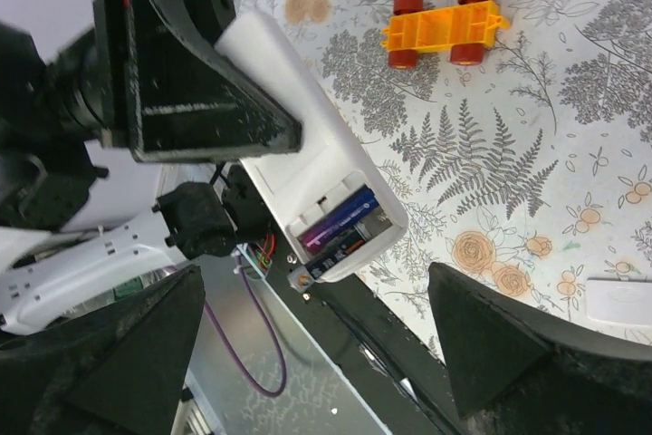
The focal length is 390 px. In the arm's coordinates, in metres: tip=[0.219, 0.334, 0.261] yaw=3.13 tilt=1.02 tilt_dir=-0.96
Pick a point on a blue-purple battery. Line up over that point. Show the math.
Blue-purple battery: pixel (360, 203)
Spot straight below the gripper: (364, 258)
Offset right in the picture ≈ -0.002 m
Offset up in the picture ≈ 0.024 m
Picture right, in the arm's axes = (cos(yaw), sin(yaw)) = (cos(3.13), sin(3.13)) = (-1.000, 0.012)
Picture up, in the arm's axes = (-sin(yaw), cos(yaw)) = (-0.012, -1.000)
Move = offset right × picture right + offset up × picture up = -0.002 × (-1.000, 0.012) + 0.024 × (-0.012, -1.000) = (0.002, -0.024) m
Target = tip + move = (0.219, 0.334) + (0.002, -0.024) = (0.221, 0.310) m
Distance to move = √(0.002² + (-0.024)²) = 0.024 m
Lined up already (within 0.02 m)? 0.024 ≥ 0.02, so no
